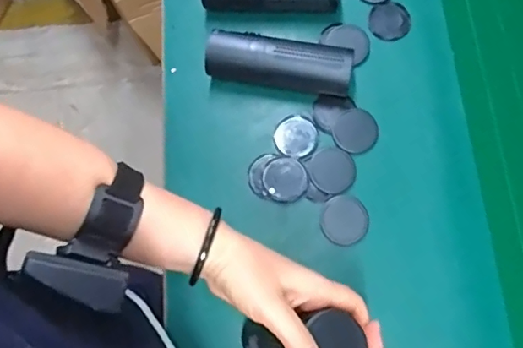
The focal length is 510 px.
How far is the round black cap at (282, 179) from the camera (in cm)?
56.6
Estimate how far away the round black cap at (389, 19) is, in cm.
62.2
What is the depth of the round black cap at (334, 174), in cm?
56.3
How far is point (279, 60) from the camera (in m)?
0.555
